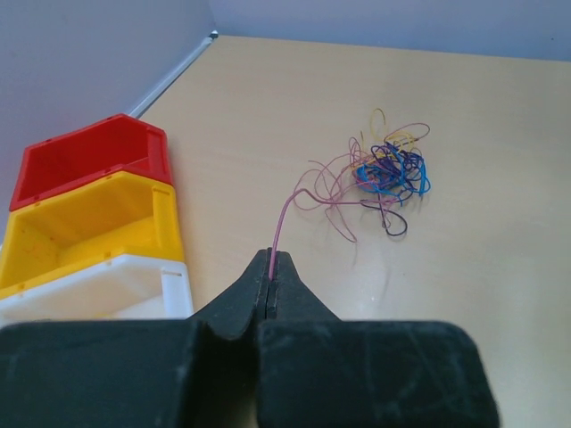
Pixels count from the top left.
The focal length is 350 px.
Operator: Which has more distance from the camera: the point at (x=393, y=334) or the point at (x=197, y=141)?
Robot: Depth comparison of the point at (x=197, y=141) and the point at (x=393, y=334): the farther is the point at (x=197, y=141).
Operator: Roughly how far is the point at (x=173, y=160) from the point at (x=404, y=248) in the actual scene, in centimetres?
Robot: From the point at (x=173, y=160) to the point at (x=404, y=248) it is 35.4 cm.
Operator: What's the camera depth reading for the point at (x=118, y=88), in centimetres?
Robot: The z-distance from the camera to the point at (x=118, y=88) is 58.5 cm.
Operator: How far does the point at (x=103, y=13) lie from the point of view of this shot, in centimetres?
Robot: The depth of the point at (x=103, y=13) is 52.9 cm.
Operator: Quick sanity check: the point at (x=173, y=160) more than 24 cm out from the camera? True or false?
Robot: true
